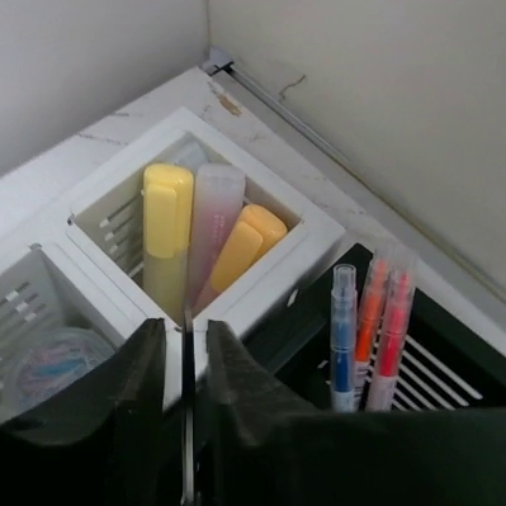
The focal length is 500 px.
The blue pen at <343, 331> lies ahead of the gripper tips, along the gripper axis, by 0.9 in.
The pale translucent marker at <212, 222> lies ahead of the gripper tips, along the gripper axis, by 3.5 in.
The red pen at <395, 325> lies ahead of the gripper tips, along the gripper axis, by 1.0 in.
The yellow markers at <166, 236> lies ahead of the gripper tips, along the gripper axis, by 3.4 in.
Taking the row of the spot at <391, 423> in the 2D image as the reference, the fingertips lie above it.
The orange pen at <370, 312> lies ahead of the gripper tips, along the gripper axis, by 1.2 in.
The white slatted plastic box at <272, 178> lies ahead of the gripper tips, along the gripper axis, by 3.9 in.
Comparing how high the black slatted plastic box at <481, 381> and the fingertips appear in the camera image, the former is lower.
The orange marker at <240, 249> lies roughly 3.2 in from the fingertips.
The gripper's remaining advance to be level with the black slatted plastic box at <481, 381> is 0.3 in.
